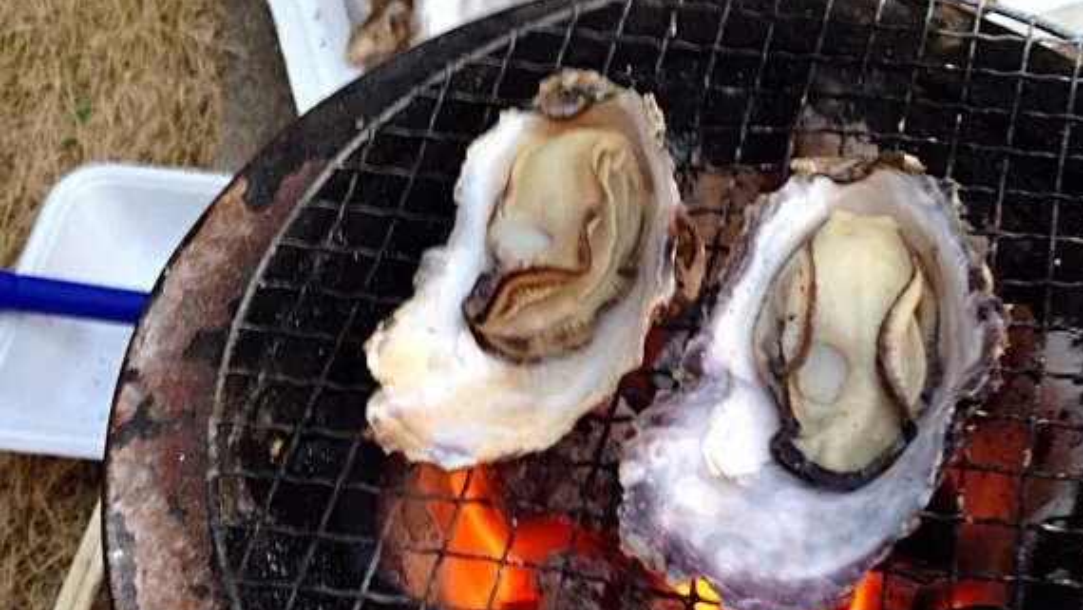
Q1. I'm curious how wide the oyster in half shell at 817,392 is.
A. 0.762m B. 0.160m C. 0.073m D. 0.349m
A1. C.

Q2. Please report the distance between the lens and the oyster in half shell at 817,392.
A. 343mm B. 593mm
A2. B.

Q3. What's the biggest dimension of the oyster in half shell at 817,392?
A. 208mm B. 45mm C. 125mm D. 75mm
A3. C.

